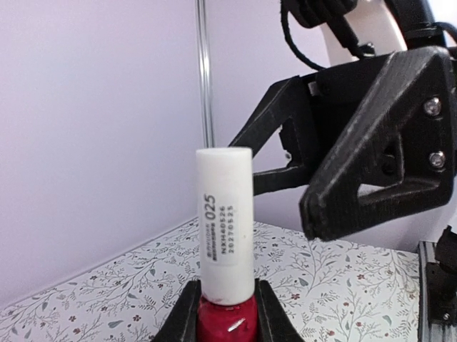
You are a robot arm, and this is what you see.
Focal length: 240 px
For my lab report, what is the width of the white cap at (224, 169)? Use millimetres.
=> 13 millimetres
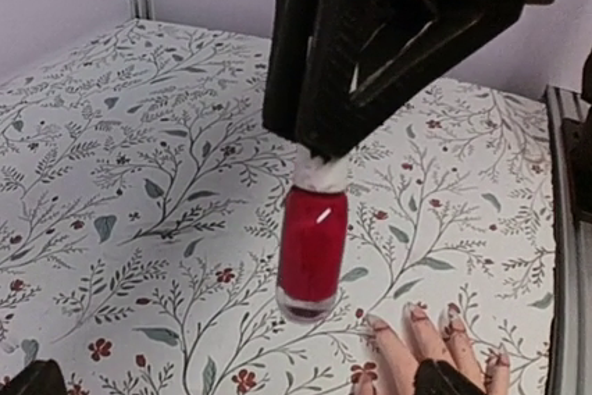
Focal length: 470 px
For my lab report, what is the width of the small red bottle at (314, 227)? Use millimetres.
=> 18 millimetres
